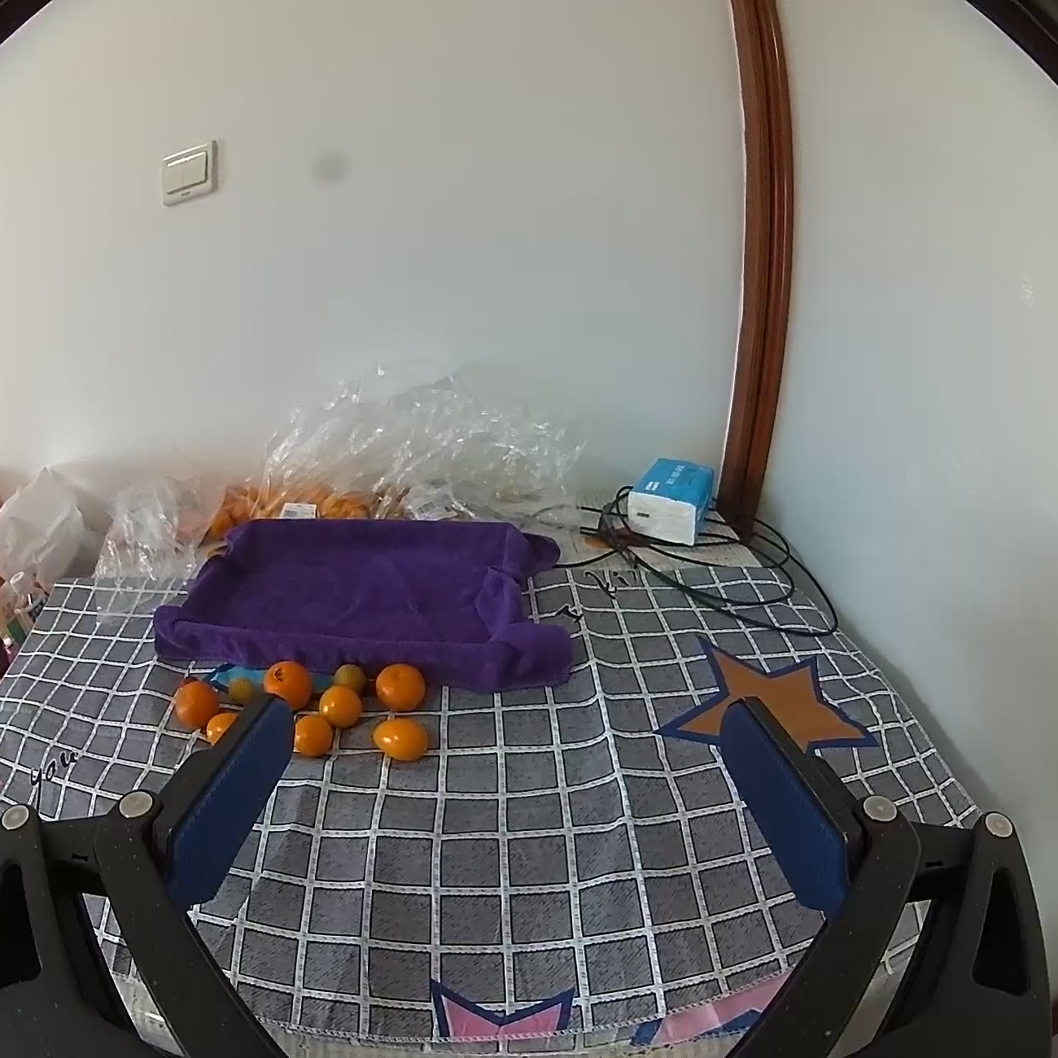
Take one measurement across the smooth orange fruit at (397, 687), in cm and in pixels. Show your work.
Actual span ~ 4.0 cm
Edge pixels: (375, 687), (425, 687)
Apparent span = 425 - 375 = 50 px
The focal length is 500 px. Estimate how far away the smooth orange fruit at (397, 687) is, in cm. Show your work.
Depth = focal length * actual span / apparent span = 500 * 4.0 / 50 = 40.0 cm
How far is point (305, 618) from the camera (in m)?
0.470
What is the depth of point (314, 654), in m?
0.403
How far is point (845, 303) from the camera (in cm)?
44.0
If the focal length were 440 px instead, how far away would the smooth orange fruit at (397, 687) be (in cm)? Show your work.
Depth = focal length * actual span / apparent span = 440 * 4.0 / 50 = 35.2 cm
